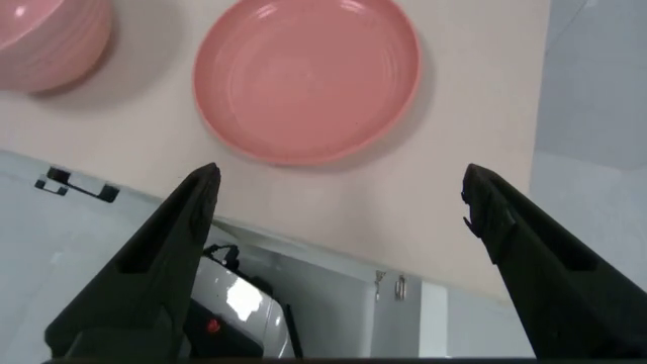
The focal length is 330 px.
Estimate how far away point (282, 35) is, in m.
0.275
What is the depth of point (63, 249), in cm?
112.2
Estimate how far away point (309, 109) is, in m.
0.251
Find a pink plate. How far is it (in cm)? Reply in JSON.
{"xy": [308, 78], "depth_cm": 26.1}
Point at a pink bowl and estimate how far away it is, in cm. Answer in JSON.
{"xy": [45, 40], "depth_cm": 22.3}
